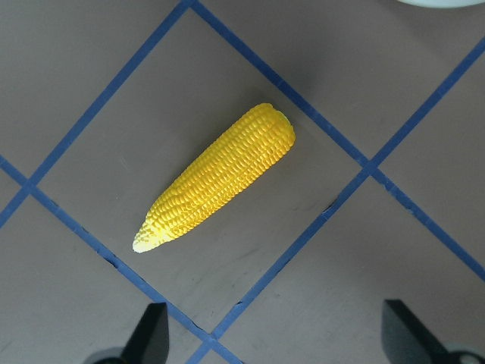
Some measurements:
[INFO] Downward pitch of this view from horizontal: 85°
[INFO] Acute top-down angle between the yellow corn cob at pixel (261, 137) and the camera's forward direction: 46°
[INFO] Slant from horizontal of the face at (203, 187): 3°
